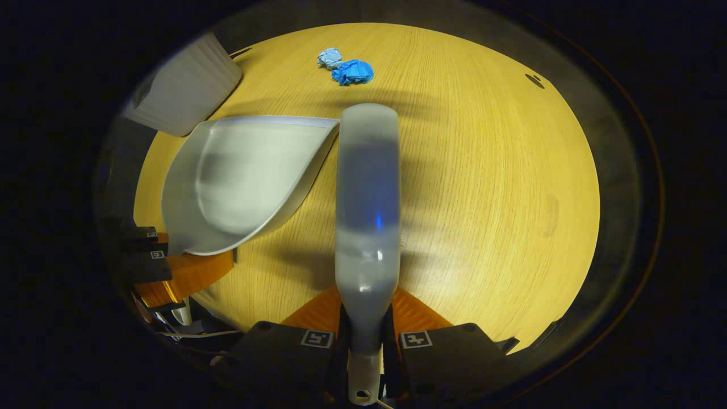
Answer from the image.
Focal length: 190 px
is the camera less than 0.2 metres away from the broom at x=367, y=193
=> yes
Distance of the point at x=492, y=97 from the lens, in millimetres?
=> about 201 millimetres
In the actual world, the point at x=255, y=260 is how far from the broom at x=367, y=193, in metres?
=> about 0.192 metres
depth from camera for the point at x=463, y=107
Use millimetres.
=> about 203 millimetres
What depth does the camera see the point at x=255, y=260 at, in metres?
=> about 0.196 metres
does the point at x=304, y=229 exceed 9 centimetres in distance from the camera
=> yes
